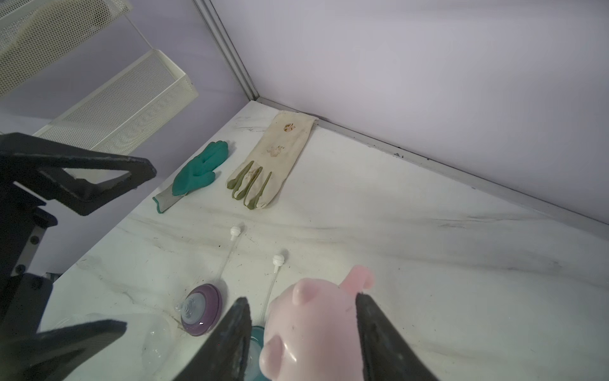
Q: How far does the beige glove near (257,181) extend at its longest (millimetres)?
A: 239 mm
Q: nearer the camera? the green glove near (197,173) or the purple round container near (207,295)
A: the purple round container
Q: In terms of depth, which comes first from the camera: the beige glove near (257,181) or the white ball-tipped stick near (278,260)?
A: the white ball-tipped stick
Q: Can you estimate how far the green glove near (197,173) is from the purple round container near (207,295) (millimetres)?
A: 301 mm
